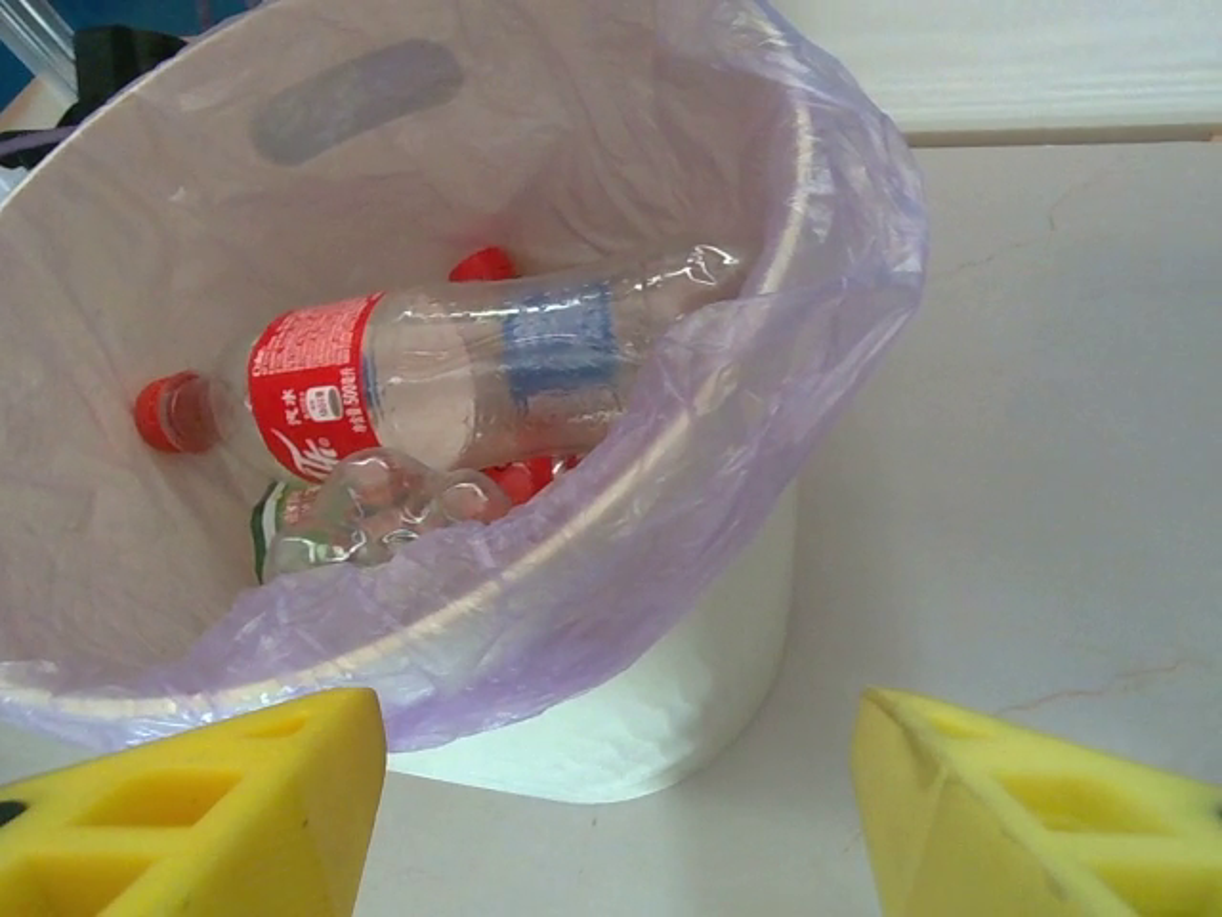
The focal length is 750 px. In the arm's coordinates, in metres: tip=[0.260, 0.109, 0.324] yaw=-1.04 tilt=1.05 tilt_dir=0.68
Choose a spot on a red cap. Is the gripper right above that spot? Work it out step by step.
Red cap: pixel (485, 266)
Going straight down, the gripper lands at: (772, 875)
Offset right in the image ≈ -0.095 m
Offset up in the image ≈ 0.240 m
Image right, in the arm's axes = (cos(yaw), sin(yaw)) = (cos(-1.04), sin(-1.04)) = (0.506, -0.862)
Image up, in the arm's axes = (-sin(yaw), cos(yaw)) = (0.862, 0.506)
Move = offset right × image right + offset up × image up = -0.095 × (0.506, -0.862) + 0.240 × (0.862, 0.506) = (0.159, 0.203) m
Goal = tip + move = (0.260, 0.109) + (0.159, 0.203) = (0.419, 0.312) m
Distance to move = √(0.159² + 0.203²) = 0.258 m
Lined up (within 0.02 m)? 0.258 ≥ 0.02, so no
